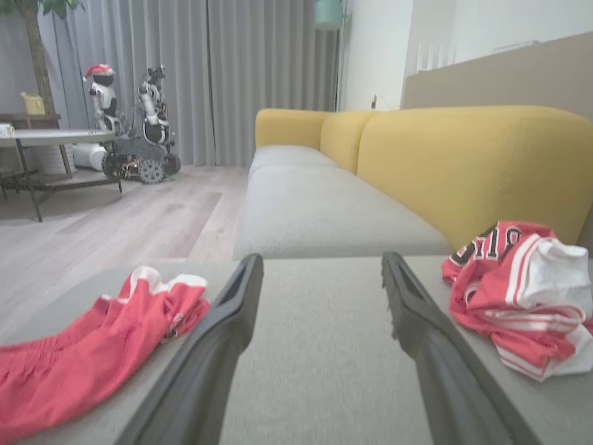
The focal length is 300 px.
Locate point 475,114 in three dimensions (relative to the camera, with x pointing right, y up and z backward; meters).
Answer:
(0.504, 0.305, -0.820)

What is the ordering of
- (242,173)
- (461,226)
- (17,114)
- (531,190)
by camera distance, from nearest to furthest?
(531,190) → (461,226) → (17,114) → (242,173)

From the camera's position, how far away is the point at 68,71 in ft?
10.719

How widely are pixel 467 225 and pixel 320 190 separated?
19.47 inches

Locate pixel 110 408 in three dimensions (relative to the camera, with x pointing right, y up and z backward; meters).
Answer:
(-0.162, -0.161, -0.261)

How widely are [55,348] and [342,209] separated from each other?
0.697m

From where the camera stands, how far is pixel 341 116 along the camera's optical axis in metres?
2.188

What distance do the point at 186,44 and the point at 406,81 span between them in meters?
2.556

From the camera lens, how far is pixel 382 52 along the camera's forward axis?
2.169 metres

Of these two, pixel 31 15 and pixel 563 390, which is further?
pixel 31 15

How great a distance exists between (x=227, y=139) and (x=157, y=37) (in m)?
1.210

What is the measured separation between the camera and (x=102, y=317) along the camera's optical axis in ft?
1.115

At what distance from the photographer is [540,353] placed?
258 mm

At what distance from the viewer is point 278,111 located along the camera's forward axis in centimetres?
287.5

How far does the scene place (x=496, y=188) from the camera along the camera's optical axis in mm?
690

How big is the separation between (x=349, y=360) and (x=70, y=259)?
1.439 metres

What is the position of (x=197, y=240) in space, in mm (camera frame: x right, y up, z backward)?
(-495, -93, -1559)

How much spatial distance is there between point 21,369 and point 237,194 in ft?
7.325

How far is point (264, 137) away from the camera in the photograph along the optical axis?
9.447 feet

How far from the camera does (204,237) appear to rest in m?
1.610

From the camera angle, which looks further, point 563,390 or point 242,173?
point 242,173

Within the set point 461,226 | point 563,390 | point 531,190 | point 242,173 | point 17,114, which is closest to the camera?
point 563,390

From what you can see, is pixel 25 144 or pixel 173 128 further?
pixel 173 128
